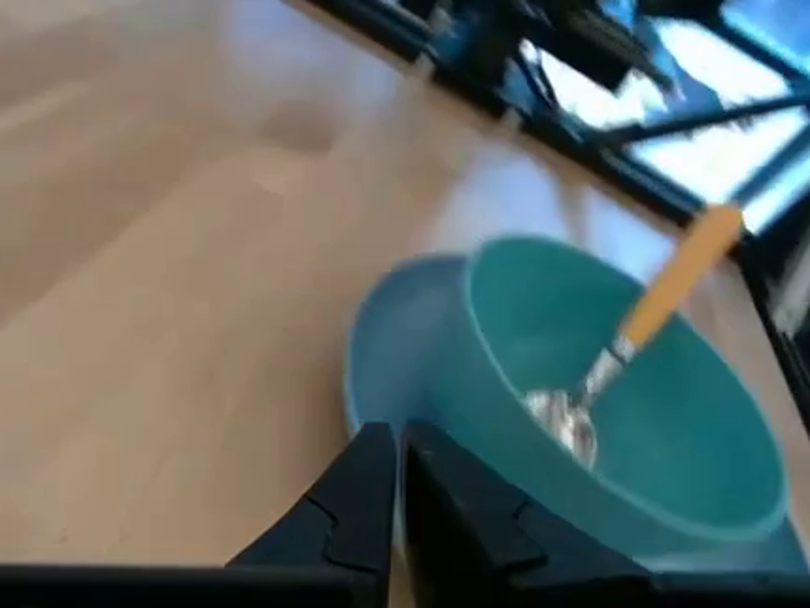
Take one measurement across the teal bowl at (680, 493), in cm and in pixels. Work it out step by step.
Physical span ≈ 13.8 cm
Edge pixels: (459, 304), (779, 522)
Span in the image = √((779 − 459)² + (522 − 304)²) = 387 px
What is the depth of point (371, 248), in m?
0.376
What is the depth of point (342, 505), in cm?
7.2
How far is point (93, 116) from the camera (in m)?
0.345
